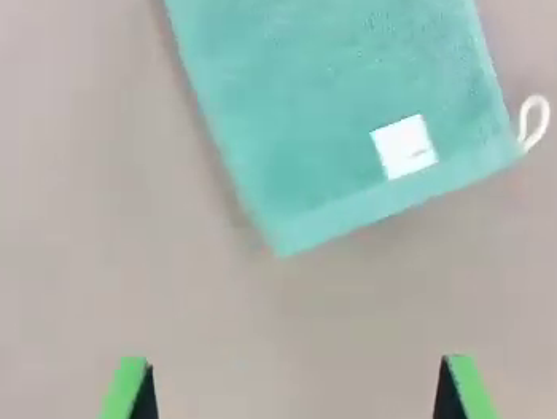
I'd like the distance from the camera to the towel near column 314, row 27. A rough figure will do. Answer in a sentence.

The camera is 325 mm from the towel near column 314, row 27.

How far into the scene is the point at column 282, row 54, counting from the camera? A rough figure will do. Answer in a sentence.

The depth is 327 mm.

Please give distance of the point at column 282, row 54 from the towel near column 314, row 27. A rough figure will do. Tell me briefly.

Just about 25 mm.

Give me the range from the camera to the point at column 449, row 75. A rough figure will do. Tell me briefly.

337 mm from the camera.

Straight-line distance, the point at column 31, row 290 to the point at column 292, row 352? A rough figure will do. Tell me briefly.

About 179 mm, straight-line.

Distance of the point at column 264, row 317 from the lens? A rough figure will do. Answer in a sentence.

I'd estimate 368 mm.

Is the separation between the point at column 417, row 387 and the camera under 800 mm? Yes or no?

yes

